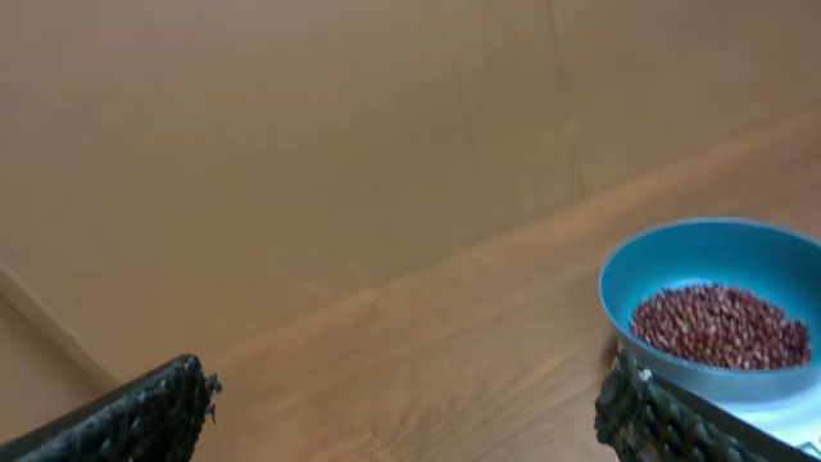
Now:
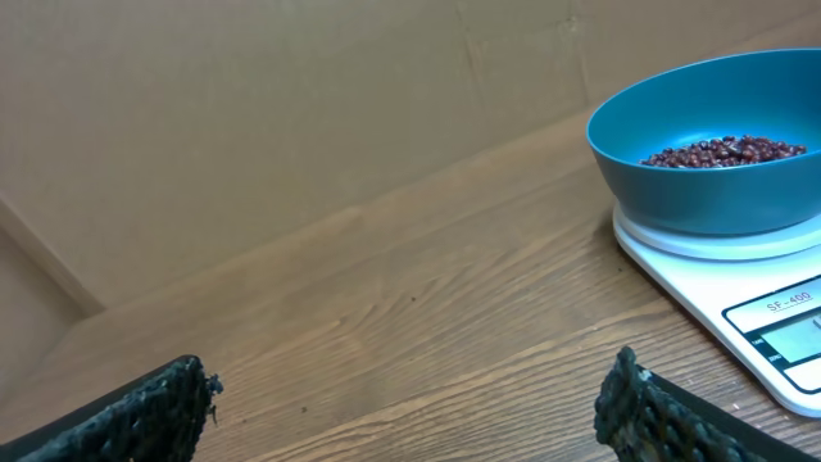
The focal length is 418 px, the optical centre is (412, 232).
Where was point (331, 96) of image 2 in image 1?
[348, 194]
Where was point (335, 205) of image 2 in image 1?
[349, 287]
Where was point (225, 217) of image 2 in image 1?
[243, 301]
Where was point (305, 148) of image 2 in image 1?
[323, 238]
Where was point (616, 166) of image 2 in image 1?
[629, 340]
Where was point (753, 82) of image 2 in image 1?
[739, 244]
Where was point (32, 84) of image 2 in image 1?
[63, 191]
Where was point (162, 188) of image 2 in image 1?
[183, 277]
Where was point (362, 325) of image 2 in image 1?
[393, 440]
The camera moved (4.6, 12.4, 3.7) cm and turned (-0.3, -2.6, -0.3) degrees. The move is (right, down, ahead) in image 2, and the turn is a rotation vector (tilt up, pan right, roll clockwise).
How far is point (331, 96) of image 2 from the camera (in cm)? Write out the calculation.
Same point in image 1: (348, 194)
Lens distortion: small
Without the rotation = (348, 194) rotated by (0.3, 2.6, 0.3) degrees = (367, 192)
Parallax in y = 192 - 96 = 96 px
Pixels from centre = 192 - 232 = -40 px
Depth = (focal length * move down - pixels from centre * move ahead) / parallax = (418 * 12.4 - (-40) * 3.7) / 96 = (5183.2 - (-148)) / 96 = 5331.2 / 96 = 55.5 cm
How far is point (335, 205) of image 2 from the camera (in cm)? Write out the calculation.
Same point in image 1: (349, 287)
Lens distortion: small
Without the rotation = (349, 287) rotated by (0.3, 2.6, 0.3) degrees = (368, 284)
Parallax in y = 284 - 205 = 79 px
Pixels from centre = 284 - 232 = 52 px
Depth = (focal length * move down - pixels from centre * move ahead) / parallax = (418 * 12.4 - 52 * 3.7) / 79 = (5183.2 - 192.4) / 79 = 4990.8 / 79 = 63.2 cm
